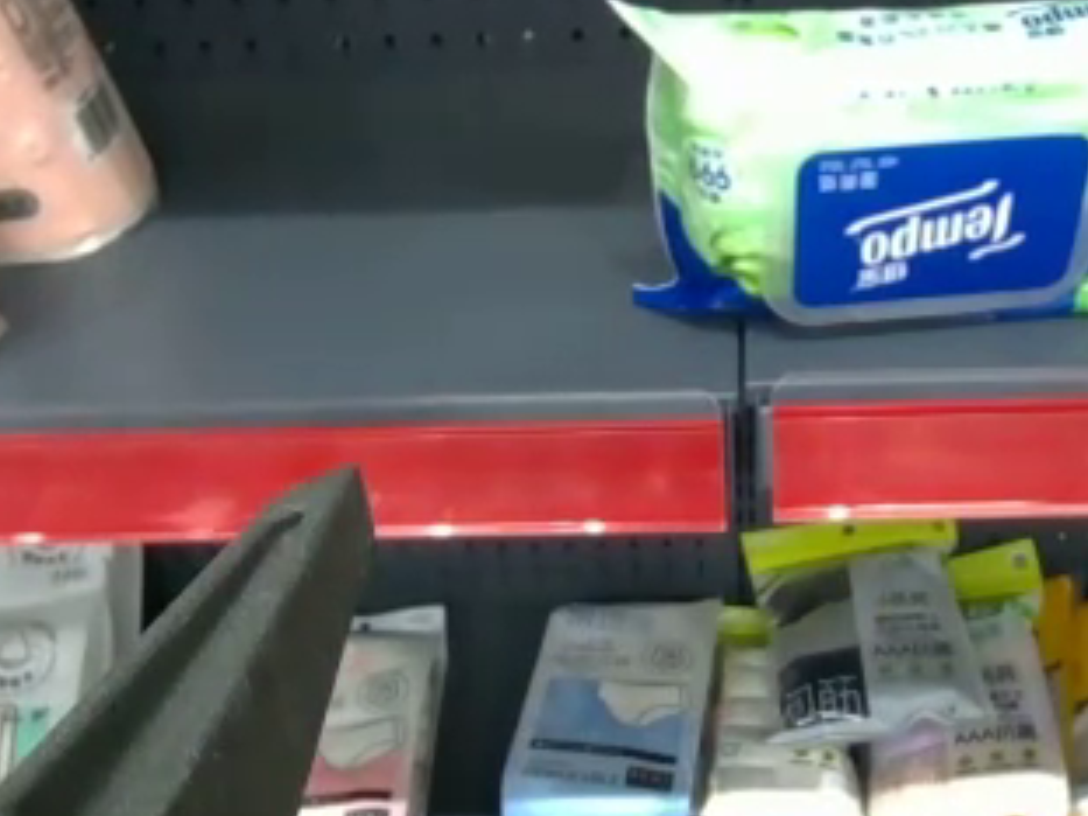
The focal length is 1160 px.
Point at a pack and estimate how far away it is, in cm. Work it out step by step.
Position in the image: (603, 754)
Opposite edges: (522, 717), (702, 741)
Apparent span = √((702 − 522)² + (741 − 717)²) = 182 px
Physical span ≈ 11.8 cm
Depth = focal length × physical span ÷ apparent span = 1160 × 11.8 ÷ 182 = 75.2 cm
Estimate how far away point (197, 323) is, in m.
0.435
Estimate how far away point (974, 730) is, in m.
0.708
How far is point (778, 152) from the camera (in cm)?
35.3
